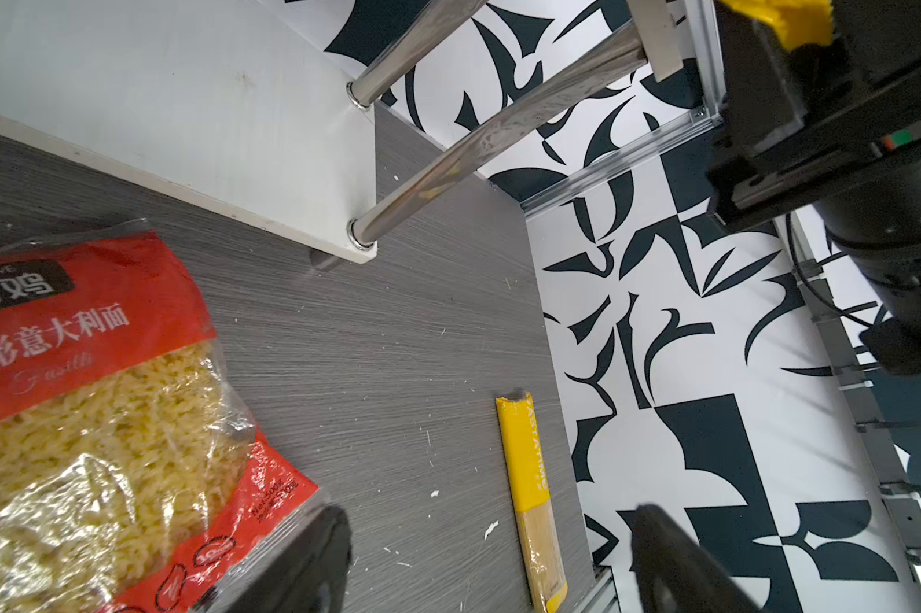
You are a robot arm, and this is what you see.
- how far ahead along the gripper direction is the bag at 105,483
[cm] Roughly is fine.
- 9 centimetres
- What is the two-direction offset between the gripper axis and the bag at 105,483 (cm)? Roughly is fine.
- Left 20 centimetres, down 8 centimetres
